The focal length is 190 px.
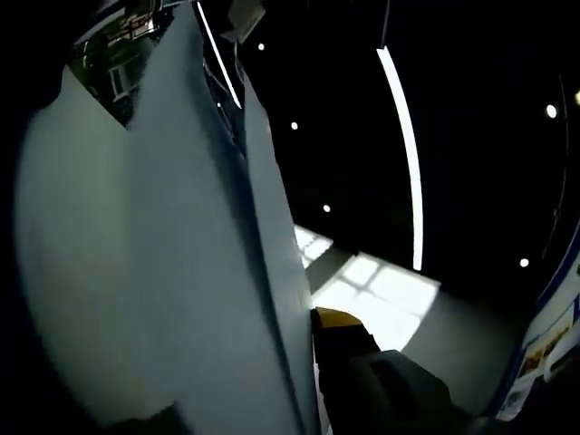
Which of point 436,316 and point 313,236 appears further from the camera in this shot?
point 313,236

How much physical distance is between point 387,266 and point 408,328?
48.37 inches

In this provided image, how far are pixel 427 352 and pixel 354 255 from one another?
226.8 centimetres

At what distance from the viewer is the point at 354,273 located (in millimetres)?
3180

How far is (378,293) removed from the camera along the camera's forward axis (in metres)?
2.663

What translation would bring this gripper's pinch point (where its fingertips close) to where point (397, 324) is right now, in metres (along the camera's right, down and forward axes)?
(1.218, 1.394, 1.963)

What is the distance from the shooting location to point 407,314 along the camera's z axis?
2.155 meters

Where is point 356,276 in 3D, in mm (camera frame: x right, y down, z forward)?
(843, 1008, 3102)

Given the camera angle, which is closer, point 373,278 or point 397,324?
point 397,324

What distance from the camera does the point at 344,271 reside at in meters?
3.300

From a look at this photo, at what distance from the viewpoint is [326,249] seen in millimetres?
3960

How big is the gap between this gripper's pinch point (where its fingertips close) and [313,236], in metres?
4.456

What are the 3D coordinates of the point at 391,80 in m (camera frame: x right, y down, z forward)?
(0.732, -1.192, 1.218)

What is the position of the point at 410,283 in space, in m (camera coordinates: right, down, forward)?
(1.619, 1.020, 2.558)

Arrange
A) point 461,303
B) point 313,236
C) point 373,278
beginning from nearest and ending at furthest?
point 461,303 < point 373,278 < point 313,236

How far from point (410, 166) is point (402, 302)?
1.911 metres

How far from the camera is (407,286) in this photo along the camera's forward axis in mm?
2531

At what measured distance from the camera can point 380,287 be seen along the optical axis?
8.974 feet

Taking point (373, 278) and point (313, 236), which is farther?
point (313, 236)

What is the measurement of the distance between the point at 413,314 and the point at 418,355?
2.119 feet

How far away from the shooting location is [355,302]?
267.8 cm

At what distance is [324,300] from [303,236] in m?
2.037

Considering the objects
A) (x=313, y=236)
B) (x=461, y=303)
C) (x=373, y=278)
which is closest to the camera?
(x=461, y=303)

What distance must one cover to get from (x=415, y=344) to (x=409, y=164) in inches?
84.45

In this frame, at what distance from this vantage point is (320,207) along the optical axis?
3.977 m
